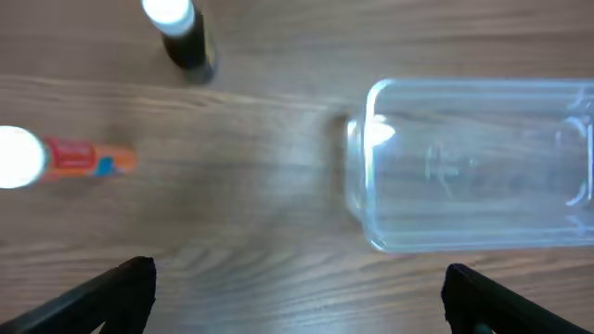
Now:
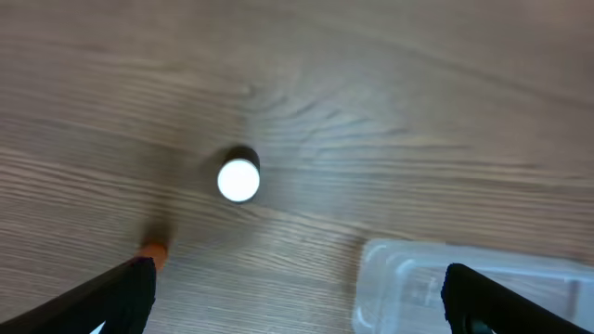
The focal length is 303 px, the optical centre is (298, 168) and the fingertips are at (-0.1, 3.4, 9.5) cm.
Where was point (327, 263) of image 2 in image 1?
[309, 145]
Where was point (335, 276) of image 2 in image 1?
[321, 159]
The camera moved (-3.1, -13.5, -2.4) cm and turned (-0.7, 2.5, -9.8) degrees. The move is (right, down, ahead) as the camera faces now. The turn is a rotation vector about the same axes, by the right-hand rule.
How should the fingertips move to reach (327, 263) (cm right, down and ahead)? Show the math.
Match in image 1: (309, 145)
Lens distortion: small
With the camera's turn undone = (309, 145) rotated by (0.7, -2.5, 9.8) degrees = (300, 142)
Disparity in y = 142 - 263 = -121 px
Pixels from centre = 142 - 168 = -26 px
Depth = (focal length · move down - pixels from centre · move ahead) / disparity = (303 · (-13.5) - (-26) · (-2.4)) / (-121) = (-4090.5 - 62.4) / (-121) = -4152.9 / (-121) = 34.3 cm
Right of the camera = (x - centre x) · depth / focal length = (327 - 298) · 34.3 / 303 = 3.3 cm
Down from the camera = (y - centre y) · depth / focal length = (263 - 168) · 34.3 / 303 = 10.8 cm
From the fingertips = (right, down, depth) - fingertips = (3.3, 10.8, 34.3) - (-0.1, 3.4, 9.5) = (3.4, 7.4, 24.8) cm
Would the fingertips close on that exact spot? no
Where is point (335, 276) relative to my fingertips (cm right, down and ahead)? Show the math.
Match in image 1: (321, 159)
Lens distortion: small
With the camera's turn undone = (321, 159) rotated by (0.7, -2.5, 9.8) degrees = (309, 158)
Disparity in y = 158 - 276 = -118 px
Pixels from centre = 158 - 168 = -10 px
Depth = (focal length · move down - pixels from centre · move ahead) / disparity = (303 · (-13.5) - (-10) · (-2.4)) / (-118) = (-4090.5 - 24) / (-118) = -4114.5 / (-118) = 34.9 cm
Right of the camera = (x - centre x) · depth / focal length = (335 - 298) · 34.9 / 303 = 4.3 cm
Down from the camera = (y - centre y) · depth / focal length = (276 - 168) · 34.9 / 303 = 12.4 cm
From the fingertips = (right, down, depth) - fingertips = (4.3, 12.4, 34.9) - (-0.1, 3.4, 9.5) = (4.4, 9.0, 25.4) cm
Would the fingertips close on that exact spot? no
